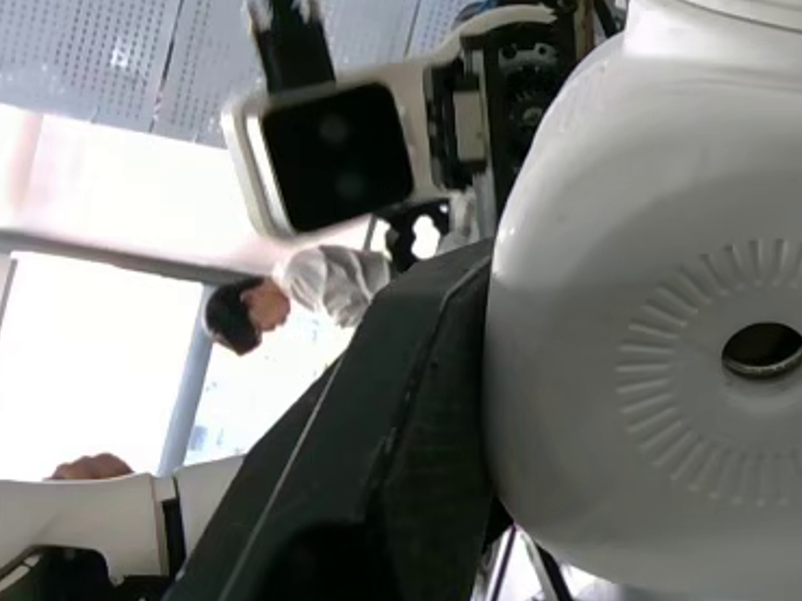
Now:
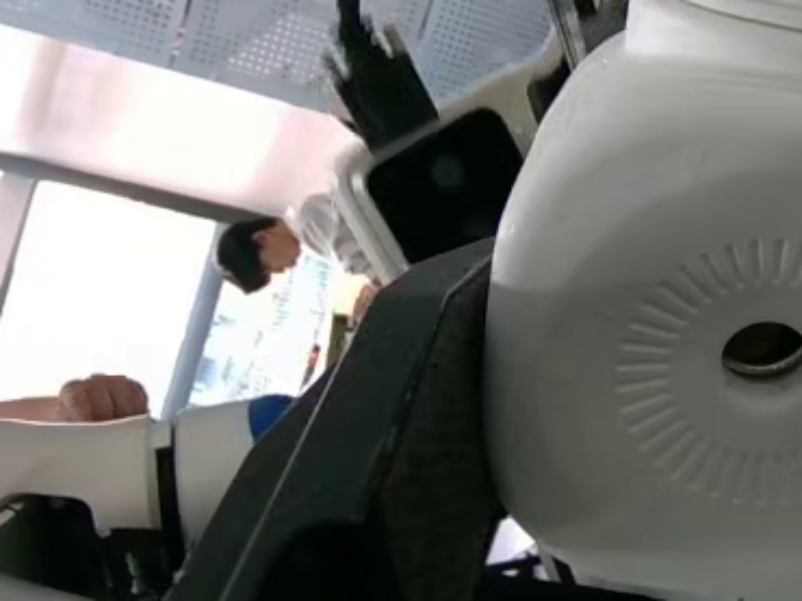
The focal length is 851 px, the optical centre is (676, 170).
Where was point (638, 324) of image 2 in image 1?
moved
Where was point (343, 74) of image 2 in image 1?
moved
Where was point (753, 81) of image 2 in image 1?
moved
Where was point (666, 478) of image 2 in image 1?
moved
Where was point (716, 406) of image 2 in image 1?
moved
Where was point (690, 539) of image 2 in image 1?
moved
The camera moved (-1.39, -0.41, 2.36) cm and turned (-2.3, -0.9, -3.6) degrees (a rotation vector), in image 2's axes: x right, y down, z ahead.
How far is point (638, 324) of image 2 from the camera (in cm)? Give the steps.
Match in image 1: it moved, so can't triangulate
Depth by eye ≈ 7.9 cm
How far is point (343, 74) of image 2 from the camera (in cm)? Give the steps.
Match in image 1: it moved, so can't triangulate
Depth by eye ≈ 19.7 cm
